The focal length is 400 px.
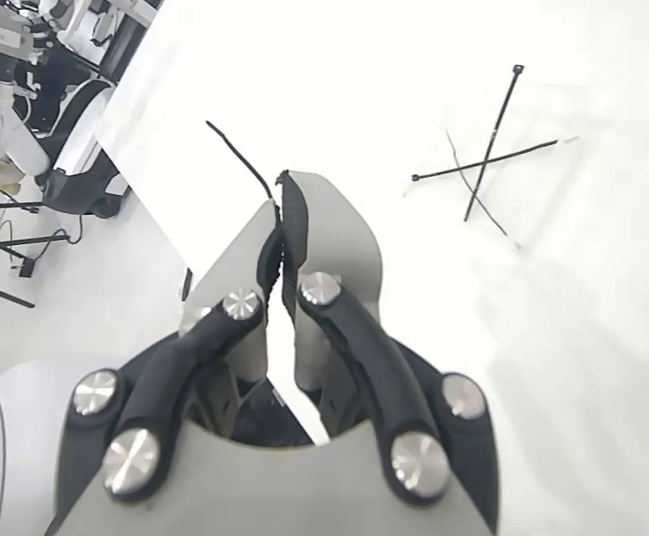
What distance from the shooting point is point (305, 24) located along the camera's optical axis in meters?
0.382

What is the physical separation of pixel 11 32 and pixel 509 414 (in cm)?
66.9

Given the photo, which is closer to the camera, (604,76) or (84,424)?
(84,424)

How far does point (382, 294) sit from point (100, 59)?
321.2 centimetres

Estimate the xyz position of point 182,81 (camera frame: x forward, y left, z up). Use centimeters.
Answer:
(51.0, 21.1, 28.3)

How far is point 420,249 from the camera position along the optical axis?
0.279m

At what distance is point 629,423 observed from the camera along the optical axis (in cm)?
21.1

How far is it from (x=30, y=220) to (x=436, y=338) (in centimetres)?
344.4

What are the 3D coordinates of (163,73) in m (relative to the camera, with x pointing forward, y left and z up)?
(0.546, 0.259, 0.318)

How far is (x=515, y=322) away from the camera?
242mm

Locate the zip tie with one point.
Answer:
(241, 155)

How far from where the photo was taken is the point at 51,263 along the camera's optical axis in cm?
239.0

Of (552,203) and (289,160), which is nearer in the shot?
(552,203)

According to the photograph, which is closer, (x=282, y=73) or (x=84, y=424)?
(x=84, y=424)

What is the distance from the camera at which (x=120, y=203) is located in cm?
200.5

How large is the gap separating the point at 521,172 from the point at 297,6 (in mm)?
324

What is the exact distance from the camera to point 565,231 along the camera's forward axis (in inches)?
9.22

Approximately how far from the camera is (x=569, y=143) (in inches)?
9.34
